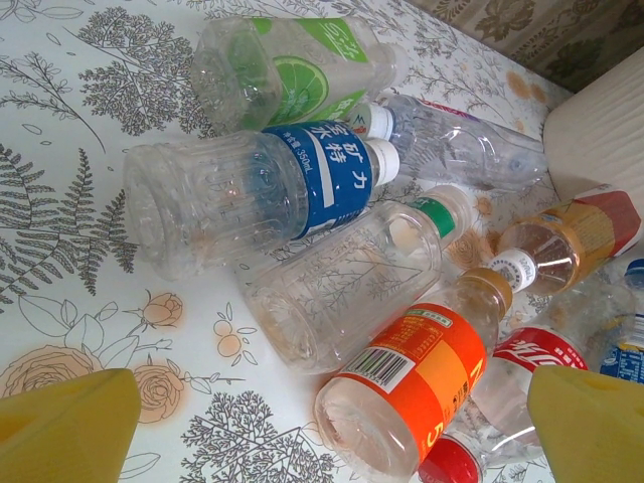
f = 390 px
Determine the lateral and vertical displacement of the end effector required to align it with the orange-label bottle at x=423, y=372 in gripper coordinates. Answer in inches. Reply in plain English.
Aligning the claw with the orange-label bottle at x=423, y=372 in the tool frame takes 2 in to the right and 3 in down.
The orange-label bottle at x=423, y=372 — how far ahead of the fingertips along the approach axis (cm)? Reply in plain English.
Counting only the direction the gripper points, the orange-label bottle at x=423, y=372 is ahead of the jaw tips by 7 cm.
